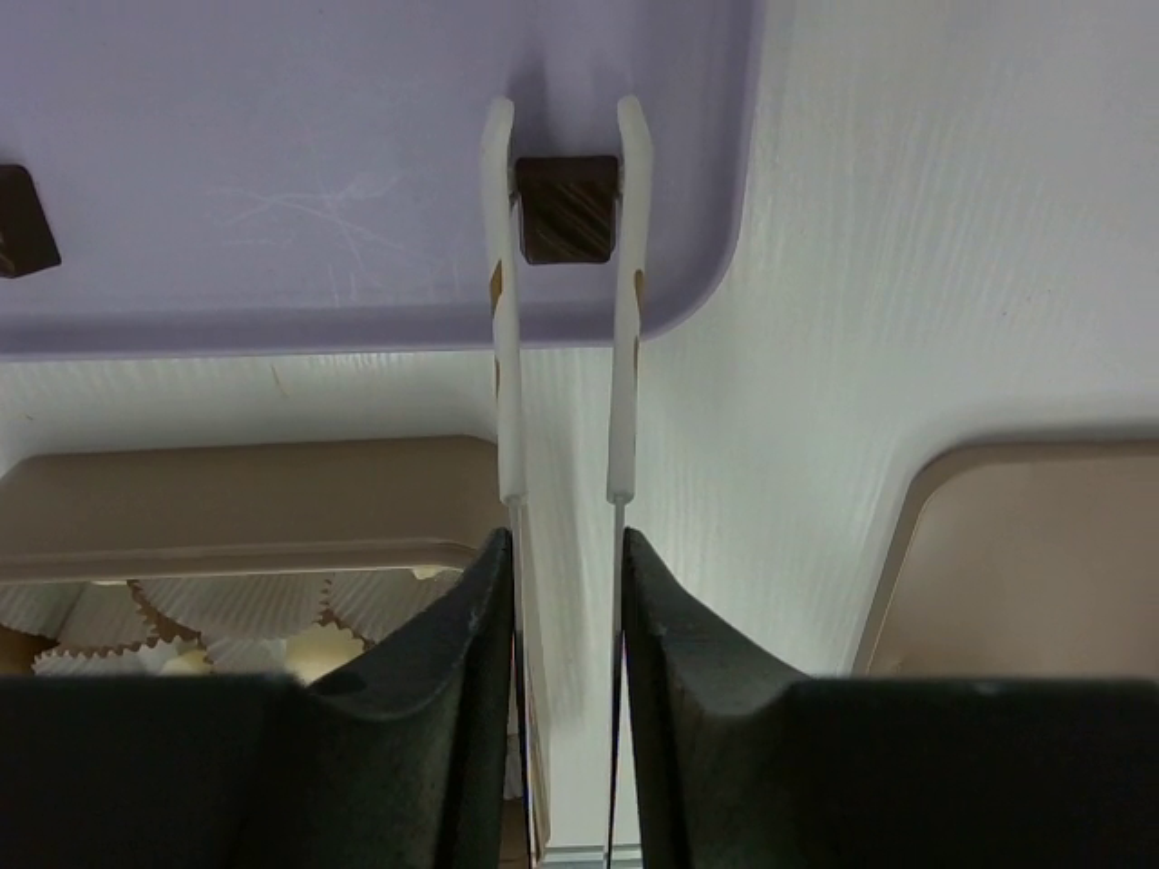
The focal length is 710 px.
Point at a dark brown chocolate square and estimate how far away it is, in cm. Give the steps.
Pixel: (567, 205)
Opposite edges: (565, 156), (565, 263)
Size in pixels = 263 - 156 = 107 px
Physical size ≈ 2.7 cm
Distance from the camera = focal length × physical size / size in pixels = 710 × 2.7 / 107 = 17.9 cm
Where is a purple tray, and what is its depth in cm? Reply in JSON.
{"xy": [363, 163], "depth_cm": 18.8}
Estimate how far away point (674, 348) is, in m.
0.222
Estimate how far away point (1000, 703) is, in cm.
3.3
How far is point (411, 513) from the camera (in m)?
0.210
